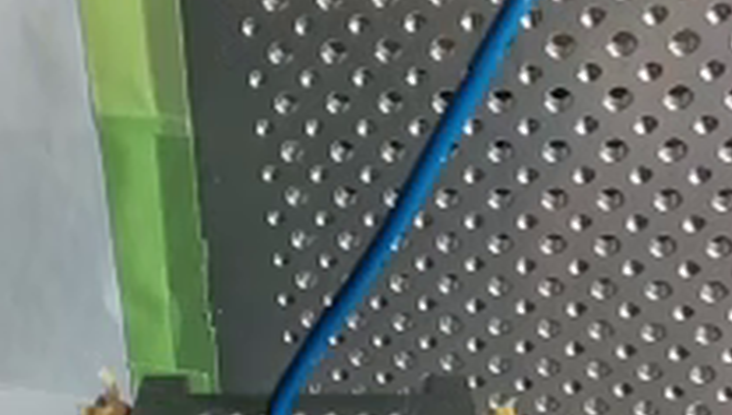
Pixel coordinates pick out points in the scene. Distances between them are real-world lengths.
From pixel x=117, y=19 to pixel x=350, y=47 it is 0.09 meters.
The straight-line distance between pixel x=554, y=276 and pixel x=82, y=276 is 0.21 meters.
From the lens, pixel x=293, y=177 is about 0.42 meters away.
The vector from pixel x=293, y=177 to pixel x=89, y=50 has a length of 0.09 meters.
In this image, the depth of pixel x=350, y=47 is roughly 0.39 meters.
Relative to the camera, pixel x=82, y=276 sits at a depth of 0.47 meters.
